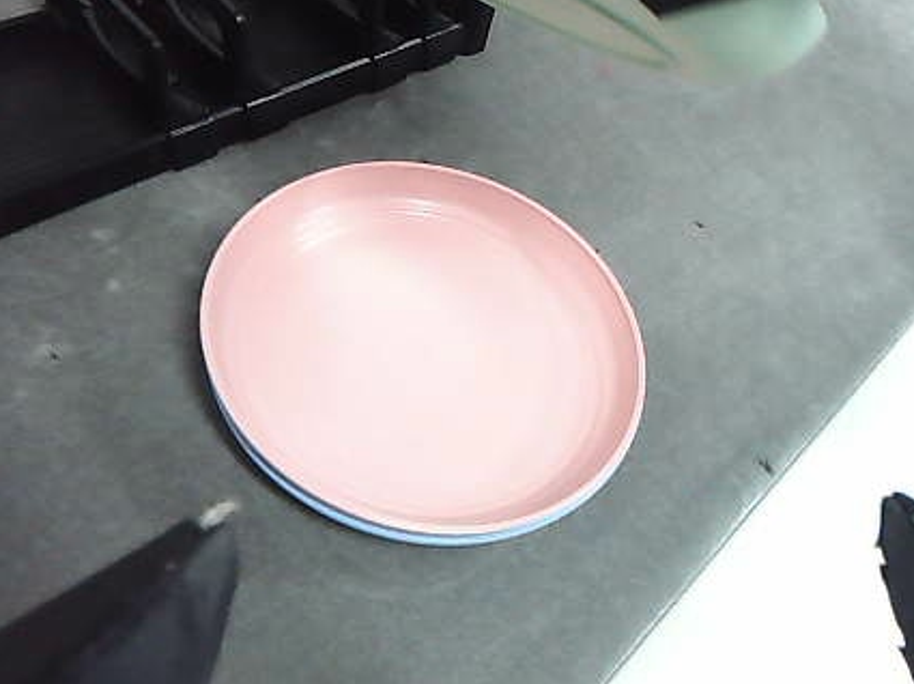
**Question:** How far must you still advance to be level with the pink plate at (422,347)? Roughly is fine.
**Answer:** Approx. 32 cm.

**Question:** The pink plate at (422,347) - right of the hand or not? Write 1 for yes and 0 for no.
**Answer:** 0

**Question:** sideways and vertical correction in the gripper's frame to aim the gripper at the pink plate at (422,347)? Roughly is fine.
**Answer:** Left: 7 cm / down: 12 cm.

